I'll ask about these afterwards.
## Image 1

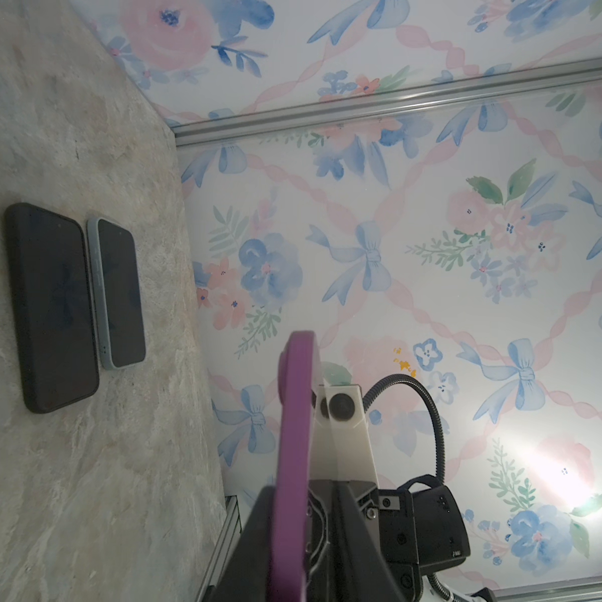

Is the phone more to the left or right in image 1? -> Left
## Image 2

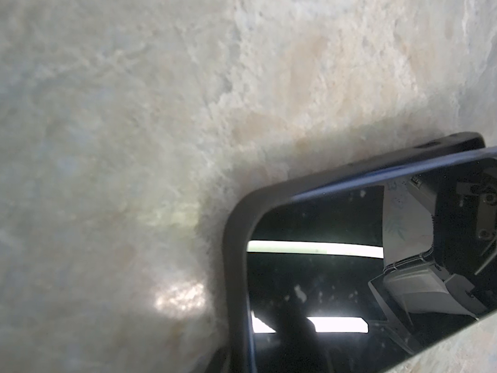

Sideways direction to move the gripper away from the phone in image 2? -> Left
